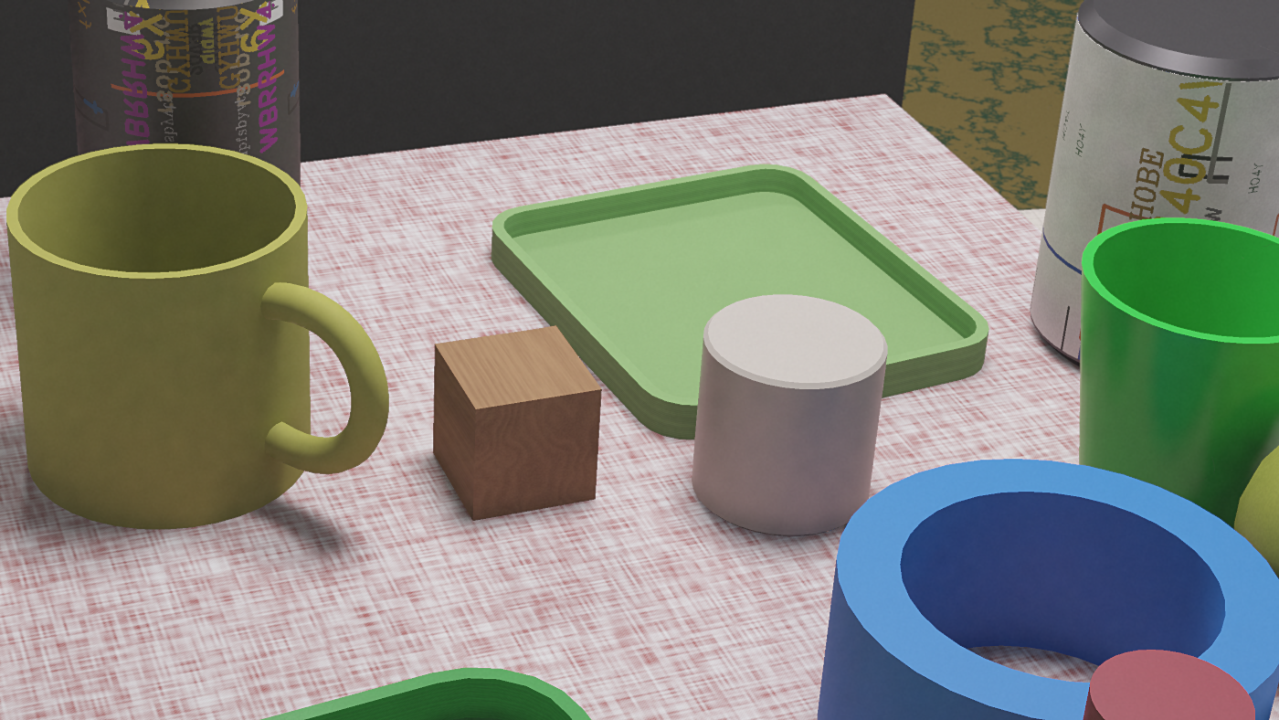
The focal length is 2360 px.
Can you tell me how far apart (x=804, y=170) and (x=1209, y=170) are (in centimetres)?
19.4

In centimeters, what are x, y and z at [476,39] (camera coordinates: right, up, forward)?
(-7.3, 14.3, 105.1)

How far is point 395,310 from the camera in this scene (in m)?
0.744

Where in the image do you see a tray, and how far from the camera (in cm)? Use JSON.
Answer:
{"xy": [712, 256], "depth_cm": 78.1}

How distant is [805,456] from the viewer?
2.080 feet

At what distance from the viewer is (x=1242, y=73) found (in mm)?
673

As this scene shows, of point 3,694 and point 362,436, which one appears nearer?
point 3,694

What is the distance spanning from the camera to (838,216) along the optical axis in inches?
31.41

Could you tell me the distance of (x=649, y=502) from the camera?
2.161 ft

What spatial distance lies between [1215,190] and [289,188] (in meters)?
0.268

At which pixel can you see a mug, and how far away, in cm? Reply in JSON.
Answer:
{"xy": [175, 349], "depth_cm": 60.7}

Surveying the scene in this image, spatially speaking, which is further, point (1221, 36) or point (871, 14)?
point (871, 14)

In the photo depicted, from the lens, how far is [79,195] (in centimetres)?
65.4

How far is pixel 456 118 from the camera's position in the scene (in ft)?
3.505

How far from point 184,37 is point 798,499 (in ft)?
0.714

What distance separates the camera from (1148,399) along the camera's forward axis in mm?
622

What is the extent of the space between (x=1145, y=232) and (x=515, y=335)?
178 millimetres

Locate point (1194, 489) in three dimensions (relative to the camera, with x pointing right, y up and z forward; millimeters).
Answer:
(149, -35, 634)

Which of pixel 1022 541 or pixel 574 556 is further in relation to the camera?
pixel 574 556
